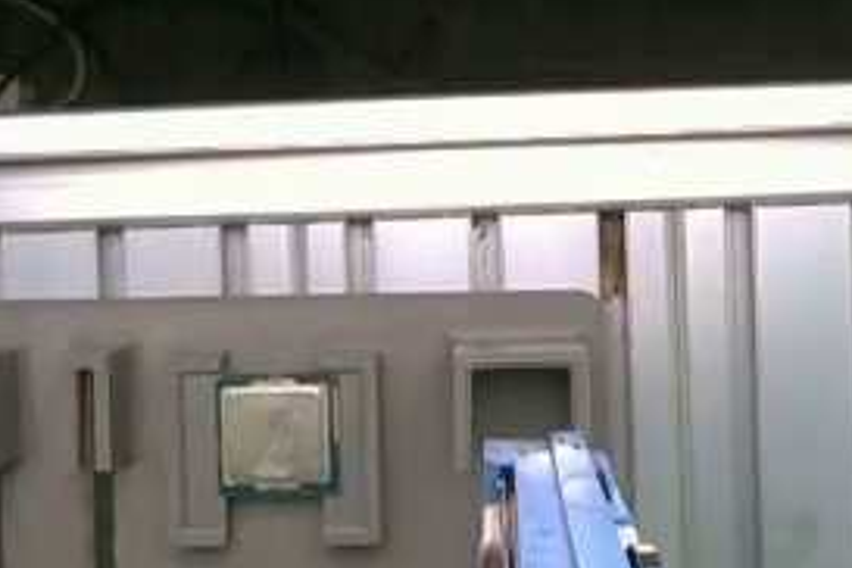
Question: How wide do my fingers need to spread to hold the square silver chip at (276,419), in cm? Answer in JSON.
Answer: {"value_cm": 3.3}

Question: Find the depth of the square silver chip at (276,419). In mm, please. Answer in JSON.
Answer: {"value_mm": 371}

